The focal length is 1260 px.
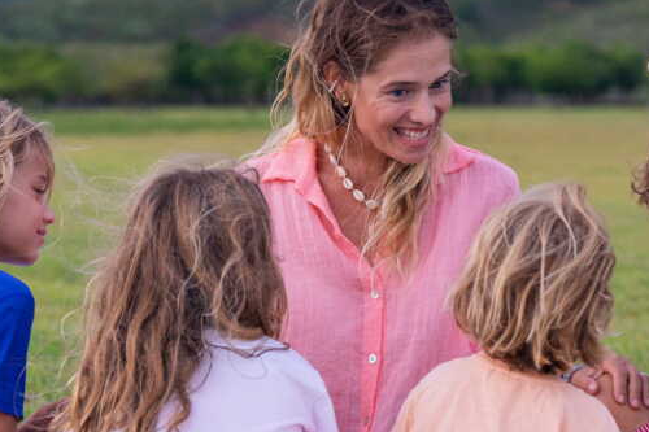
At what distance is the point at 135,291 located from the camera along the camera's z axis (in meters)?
2.79

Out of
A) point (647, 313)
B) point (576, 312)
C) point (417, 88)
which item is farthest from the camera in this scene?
point (647, 313)

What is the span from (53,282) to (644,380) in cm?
674

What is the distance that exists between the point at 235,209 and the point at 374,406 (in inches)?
42.8

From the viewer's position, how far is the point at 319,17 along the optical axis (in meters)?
3.78

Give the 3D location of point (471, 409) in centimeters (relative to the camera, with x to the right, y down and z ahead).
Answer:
(33, 43, 278)

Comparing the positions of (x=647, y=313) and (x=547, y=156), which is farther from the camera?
(x=547, y=156)

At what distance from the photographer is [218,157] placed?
125 inches

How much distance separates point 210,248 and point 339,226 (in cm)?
108

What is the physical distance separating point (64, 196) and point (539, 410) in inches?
511

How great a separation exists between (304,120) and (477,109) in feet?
244

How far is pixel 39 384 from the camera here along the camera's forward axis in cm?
588

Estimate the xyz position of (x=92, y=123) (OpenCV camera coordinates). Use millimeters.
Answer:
(-8288, -3296, 45426)

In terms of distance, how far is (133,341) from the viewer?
8.95ft

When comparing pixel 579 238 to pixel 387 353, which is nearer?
pixel 579 238

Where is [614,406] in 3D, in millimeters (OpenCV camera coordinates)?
(773, 509, 3319)

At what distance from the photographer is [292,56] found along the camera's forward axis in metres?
3.92

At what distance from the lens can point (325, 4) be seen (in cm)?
377

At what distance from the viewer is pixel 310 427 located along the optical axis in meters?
2.80

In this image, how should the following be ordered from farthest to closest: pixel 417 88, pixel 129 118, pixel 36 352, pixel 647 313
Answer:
pixel 129 118
pixel 647 313
pixel 36 352
pixel 417 88

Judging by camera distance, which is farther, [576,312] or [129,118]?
[129,118]

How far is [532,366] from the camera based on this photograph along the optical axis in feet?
9.06

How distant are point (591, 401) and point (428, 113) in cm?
118
